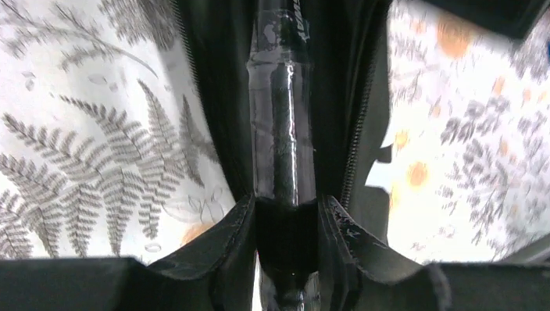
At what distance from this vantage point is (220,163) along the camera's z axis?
0.23 m

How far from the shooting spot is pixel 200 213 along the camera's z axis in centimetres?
22.9

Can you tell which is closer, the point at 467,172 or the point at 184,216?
the point at 184,216

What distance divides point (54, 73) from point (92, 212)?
3.32 inches

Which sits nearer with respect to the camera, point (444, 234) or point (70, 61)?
point (70, 61)

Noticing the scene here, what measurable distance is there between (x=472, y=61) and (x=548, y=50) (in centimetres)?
12.4

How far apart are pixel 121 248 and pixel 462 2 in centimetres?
21.6

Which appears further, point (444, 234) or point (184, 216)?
point (444, 234)

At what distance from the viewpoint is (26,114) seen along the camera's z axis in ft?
0.65

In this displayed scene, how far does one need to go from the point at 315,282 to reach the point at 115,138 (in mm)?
152

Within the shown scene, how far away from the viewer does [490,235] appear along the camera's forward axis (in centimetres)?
32.5

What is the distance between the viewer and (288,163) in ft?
0.43

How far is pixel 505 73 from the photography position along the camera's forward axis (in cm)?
33.3

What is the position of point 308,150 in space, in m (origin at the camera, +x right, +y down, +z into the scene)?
(0.014, -0.002, 0.134)

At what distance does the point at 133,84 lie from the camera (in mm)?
216

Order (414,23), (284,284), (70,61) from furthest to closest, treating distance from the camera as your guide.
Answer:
1. (414,23)
2. (70,61)
3. (284,284)

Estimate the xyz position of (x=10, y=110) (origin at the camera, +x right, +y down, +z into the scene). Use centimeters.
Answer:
(-14.6, -2.5, 19.5)

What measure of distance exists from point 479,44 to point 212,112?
0.28 m

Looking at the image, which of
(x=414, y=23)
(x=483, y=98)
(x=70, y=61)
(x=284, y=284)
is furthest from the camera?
(x=483, y=98)

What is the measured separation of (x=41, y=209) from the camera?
199mm

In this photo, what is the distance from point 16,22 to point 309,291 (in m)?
0.21

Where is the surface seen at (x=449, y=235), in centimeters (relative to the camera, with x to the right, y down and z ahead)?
(16.6, 7.6, 30.6)

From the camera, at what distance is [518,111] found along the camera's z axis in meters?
0.34
